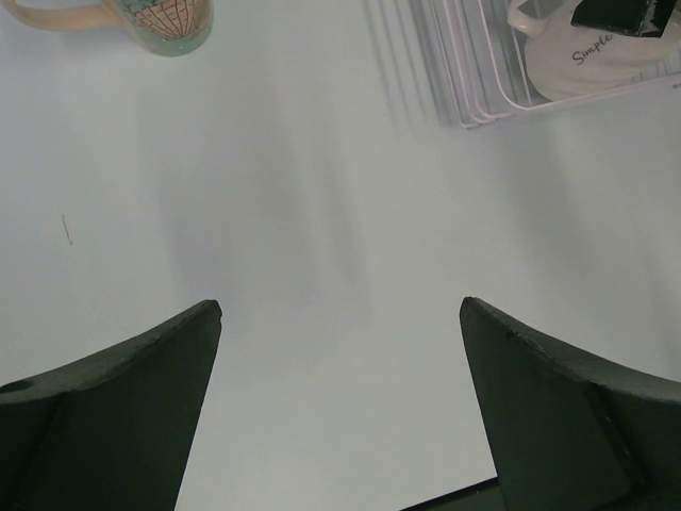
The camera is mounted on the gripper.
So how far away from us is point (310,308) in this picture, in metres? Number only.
0.365
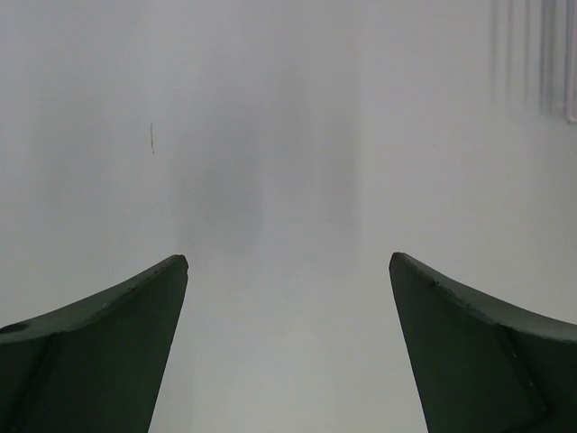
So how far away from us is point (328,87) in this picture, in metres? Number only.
0.298
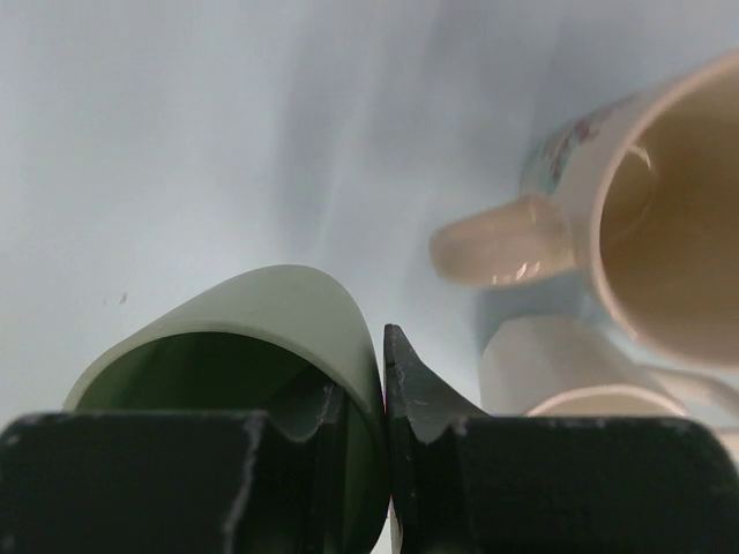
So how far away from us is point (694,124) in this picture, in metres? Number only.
0.182
